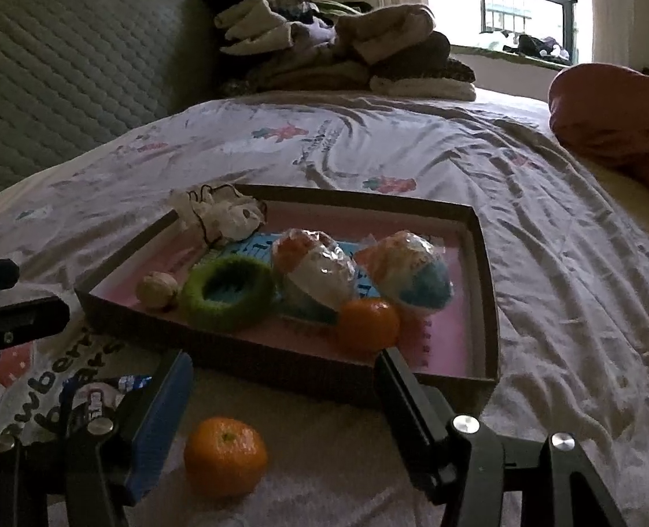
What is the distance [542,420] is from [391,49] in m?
1.213

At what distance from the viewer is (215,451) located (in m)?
0.139

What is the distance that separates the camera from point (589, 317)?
0.229 m

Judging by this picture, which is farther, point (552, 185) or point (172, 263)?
point (552, 185)

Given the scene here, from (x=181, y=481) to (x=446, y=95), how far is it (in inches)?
49.82

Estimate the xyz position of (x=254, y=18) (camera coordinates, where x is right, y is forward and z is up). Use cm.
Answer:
(-24.2, 111.3, 94.5)

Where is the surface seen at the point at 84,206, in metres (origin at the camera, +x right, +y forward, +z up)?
(-0.354, 0.437, 0.086)

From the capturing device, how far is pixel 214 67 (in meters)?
1.236

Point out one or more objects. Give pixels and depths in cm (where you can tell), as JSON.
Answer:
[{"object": "blue cookie packet", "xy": [102, 393], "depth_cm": 16.2}, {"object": "pale walnut-like ball", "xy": [158, 290], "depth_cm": 24.4}, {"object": "shallow brown tray", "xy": [483, 258], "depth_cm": 27.0}, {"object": "loose tangerine", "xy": [224, 457], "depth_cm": 13.7}, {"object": "green ring", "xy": [226, 292]}]

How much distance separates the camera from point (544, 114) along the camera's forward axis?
0.998m

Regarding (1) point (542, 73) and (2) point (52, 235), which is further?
(1) point (542, 73)

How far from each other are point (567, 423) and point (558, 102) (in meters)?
0.829

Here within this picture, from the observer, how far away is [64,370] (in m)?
0.201

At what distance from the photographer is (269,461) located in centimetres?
16.2

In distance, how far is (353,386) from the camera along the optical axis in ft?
0.605

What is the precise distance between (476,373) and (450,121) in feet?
2.286

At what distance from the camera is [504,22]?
2462 millimetres

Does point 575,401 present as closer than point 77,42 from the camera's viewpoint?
Yes
